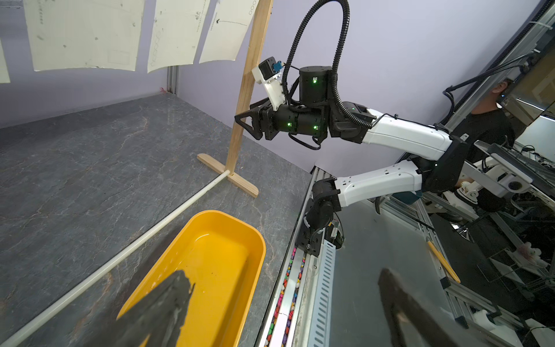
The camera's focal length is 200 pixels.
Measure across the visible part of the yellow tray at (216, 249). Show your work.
Actual size: about 16.5 cm
Edge pixels: (158, 258), (250, 304)
Apparent size = sqrt((250 - 158)^2 + (304 - 258)^2) = 103 px
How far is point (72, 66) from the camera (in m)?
0.223
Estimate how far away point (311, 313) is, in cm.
41.2
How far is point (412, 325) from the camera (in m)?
0.065
